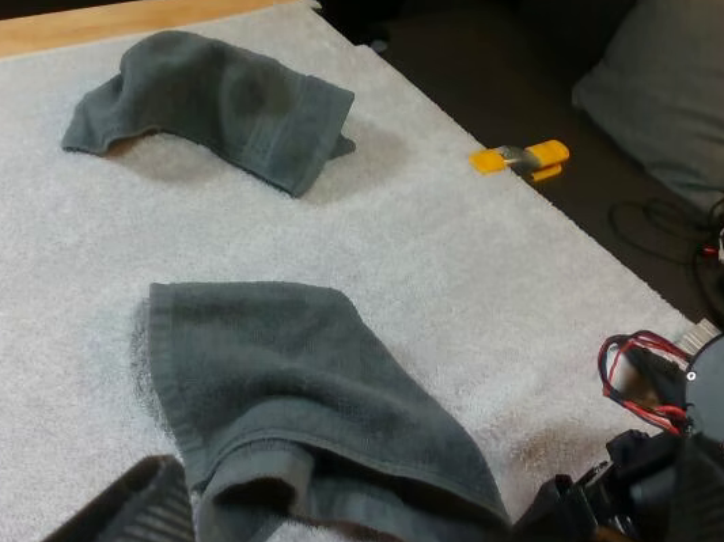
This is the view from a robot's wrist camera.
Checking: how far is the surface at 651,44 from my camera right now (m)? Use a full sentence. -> The depth of the surface at 651,44 is 1.304 m.
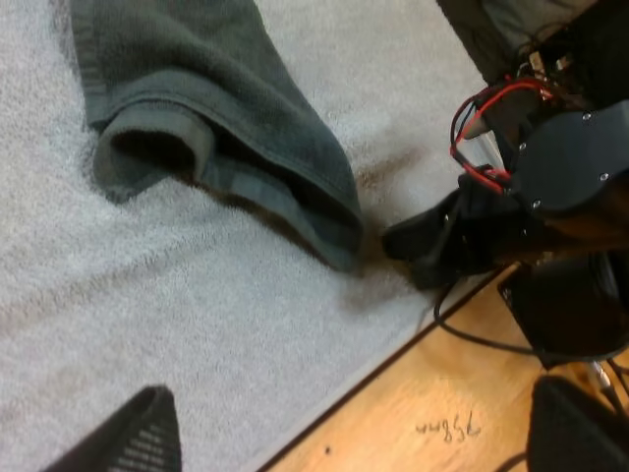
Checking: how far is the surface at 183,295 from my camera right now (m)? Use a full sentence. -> The depth of the surface at 183,295 is 0.388 m.
